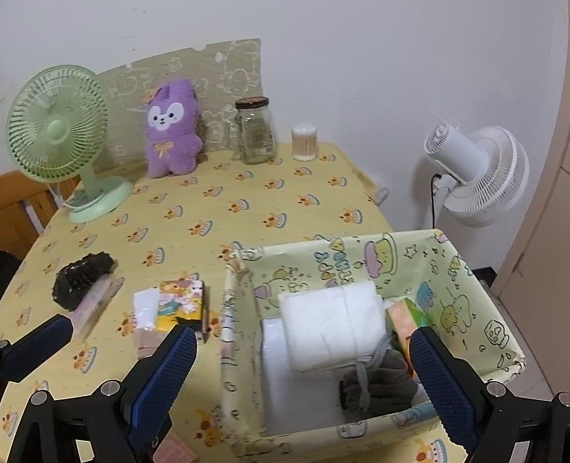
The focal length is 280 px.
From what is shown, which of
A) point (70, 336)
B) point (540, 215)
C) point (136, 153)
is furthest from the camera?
point (540, 215)

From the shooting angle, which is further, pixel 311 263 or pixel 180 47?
pixel 180 47

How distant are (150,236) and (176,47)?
1.495 feet

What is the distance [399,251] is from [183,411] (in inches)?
9.86

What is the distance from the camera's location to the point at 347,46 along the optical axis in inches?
22.48

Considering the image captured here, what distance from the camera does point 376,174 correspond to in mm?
790

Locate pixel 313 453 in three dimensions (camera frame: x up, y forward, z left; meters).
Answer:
(-0.112, 0.111, -0.013)

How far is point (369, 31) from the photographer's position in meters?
0.547

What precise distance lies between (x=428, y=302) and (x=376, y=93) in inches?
23.44

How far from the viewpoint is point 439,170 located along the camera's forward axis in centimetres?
79.4

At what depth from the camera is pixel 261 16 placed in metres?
0.514

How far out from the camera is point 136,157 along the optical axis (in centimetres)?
67.9

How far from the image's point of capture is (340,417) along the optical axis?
19.3 centimetres

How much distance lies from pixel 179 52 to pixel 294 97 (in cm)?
30.8

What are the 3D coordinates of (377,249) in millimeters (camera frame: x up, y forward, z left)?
(-15, 240, -81)

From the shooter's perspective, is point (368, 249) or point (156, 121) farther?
point (156, 121)

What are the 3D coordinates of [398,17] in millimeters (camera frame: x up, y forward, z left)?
(545, 520, -270)

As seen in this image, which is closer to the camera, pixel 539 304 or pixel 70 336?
pixel 70 336

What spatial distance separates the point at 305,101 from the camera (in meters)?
0.653

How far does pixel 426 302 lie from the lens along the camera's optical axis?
0.251m

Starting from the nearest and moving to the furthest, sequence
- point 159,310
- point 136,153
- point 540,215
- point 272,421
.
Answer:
point 272,421, point 159,310, point 136,153, point 540,215

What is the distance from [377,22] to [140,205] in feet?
2.253

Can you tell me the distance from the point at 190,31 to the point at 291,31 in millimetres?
233
